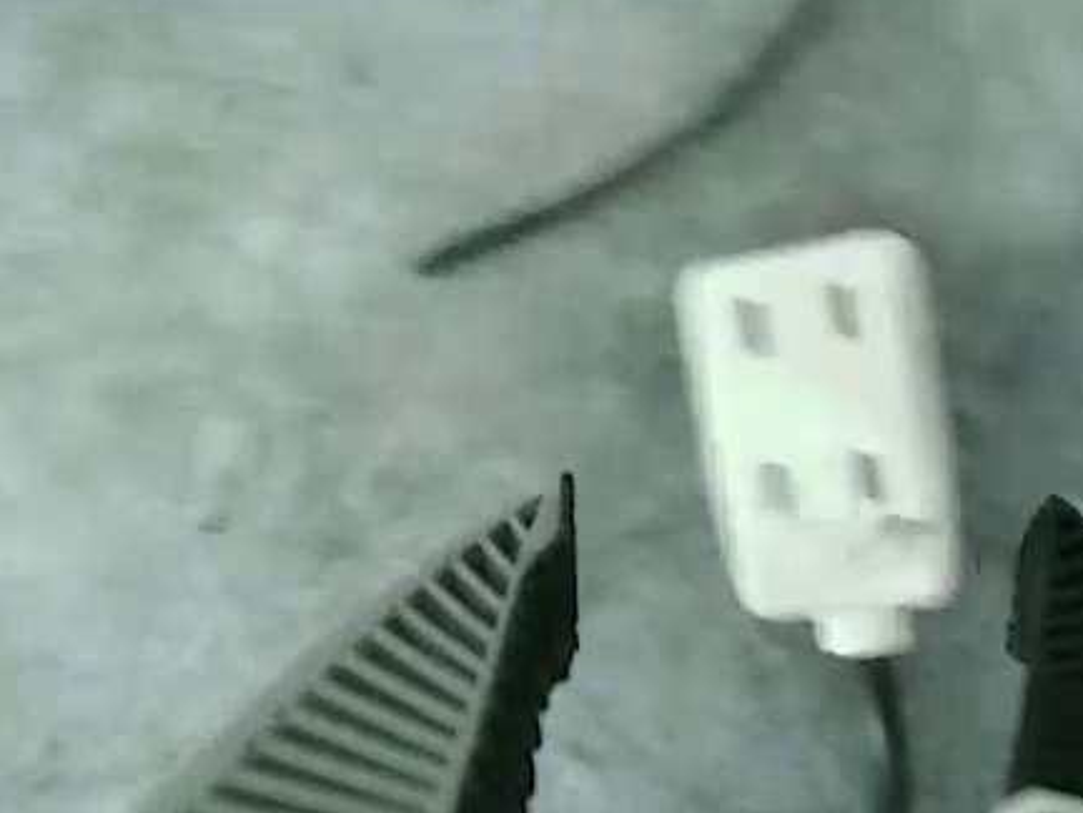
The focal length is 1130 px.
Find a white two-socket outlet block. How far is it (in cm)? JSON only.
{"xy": [808, 340], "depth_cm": 14.7}
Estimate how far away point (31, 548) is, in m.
0.199
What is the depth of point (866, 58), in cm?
17.5
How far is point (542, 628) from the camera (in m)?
0.108
